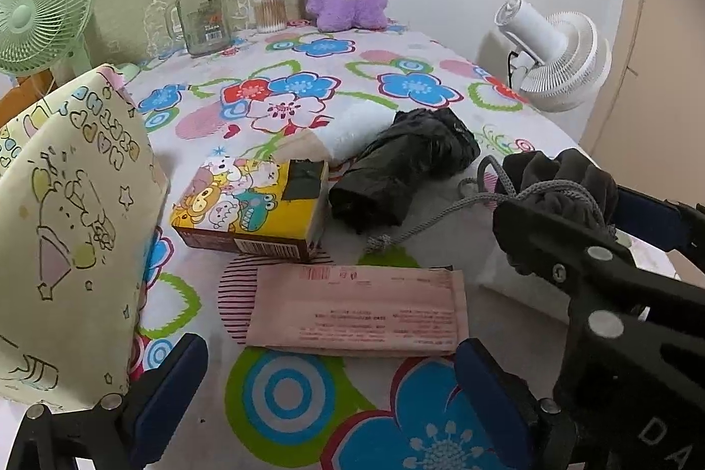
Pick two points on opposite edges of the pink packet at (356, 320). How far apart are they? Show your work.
Real span ≈ 3.9 cm
Opposite edges: (356, 355), (358, 265)
Span in the image = sqrt((358 - 356)^2 + (355 - 265)^2) = 90 px
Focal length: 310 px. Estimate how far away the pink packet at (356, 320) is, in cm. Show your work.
Depth = focal length * real span / span in the image = 310 * 3.9 / 90 = 13.4 cm
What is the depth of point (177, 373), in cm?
8.5
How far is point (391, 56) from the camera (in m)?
0.33
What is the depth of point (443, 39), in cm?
59.0
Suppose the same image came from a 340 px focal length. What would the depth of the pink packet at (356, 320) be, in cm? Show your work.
Depth = focal length * real span / span in the image = 340 * 3.9 / 90 = 14.7 cm
